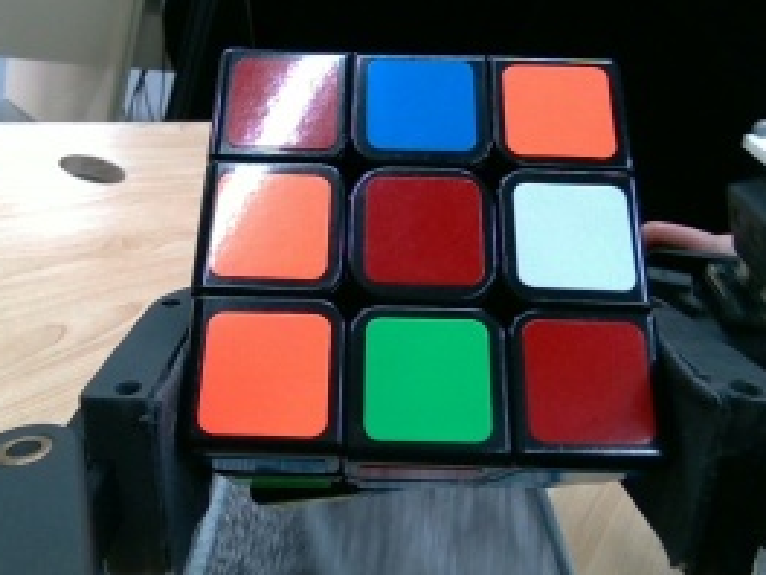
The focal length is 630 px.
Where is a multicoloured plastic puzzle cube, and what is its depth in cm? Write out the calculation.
Location: (422, 341)
Edge pixels: (197, 266), (643, 278)
Size in the image = sqrt((643 - 197)^2 + (278 - 266)^2) = 446 px
True size: about 6.4 cm
Depth = focal length * true size / size in the image = 630 * 6.4 / 446 = 9.0 cm
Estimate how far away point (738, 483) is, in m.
0.075
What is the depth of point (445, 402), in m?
0.084
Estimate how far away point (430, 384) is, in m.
0.085
